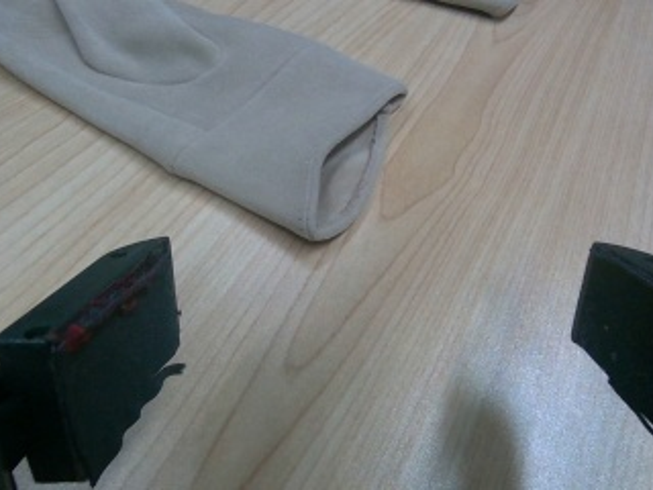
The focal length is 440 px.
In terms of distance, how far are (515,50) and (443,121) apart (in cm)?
7.0

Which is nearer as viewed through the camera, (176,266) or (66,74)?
(176,266)

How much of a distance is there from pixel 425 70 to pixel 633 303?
0.152 metres

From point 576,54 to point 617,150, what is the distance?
0.224 ft

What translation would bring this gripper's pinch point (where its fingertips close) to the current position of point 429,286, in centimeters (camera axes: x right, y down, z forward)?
(1.9, 0.5, 1.9)

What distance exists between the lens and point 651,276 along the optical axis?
0.073 m

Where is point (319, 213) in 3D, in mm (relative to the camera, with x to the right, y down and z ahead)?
(-2, -10, 146)

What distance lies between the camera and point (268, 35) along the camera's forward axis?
20.6cm

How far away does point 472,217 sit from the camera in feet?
0.487

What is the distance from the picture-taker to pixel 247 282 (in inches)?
5.18

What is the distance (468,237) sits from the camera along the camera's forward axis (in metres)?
0.143

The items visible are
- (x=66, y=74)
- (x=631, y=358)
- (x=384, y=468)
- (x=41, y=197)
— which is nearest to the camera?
(x=631, y=358)

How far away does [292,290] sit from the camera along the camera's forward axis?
0.130m

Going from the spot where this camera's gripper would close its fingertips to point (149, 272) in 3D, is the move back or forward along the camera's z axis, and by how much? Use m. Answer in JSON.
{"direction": "back", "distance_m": 0.035}

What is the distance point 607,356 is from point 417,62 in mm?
159

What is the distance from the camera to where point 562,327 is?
0.125m

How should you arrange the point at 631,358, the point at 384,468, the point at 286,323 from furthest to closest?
the point at 286,323, the point at 384,468, the point at 631,358

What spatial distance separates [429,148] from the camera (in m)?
0.168

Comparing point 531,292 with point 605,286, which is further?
point 531,292

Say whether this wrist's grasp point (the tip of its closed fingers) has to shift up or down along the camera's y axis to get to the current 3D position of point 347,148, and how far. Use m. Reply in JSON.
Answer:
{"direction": "up", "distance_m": 0.044}

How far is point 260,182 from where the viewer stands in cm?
15.1

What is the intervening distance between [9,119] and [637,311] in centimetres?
20.9

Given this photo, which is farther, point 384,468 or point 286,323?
point 286,323

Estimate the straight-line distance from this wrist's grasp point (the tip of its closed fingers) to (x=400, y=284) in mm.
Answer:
22

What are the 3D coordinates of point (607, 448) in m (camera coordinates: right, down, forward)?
(0.069, 0.050, 0.106)

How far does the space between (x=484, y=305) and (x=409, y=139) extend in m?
0.073

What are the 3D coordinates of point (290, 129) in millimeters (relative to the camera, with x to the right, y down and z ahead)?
(-13, -44, 170)
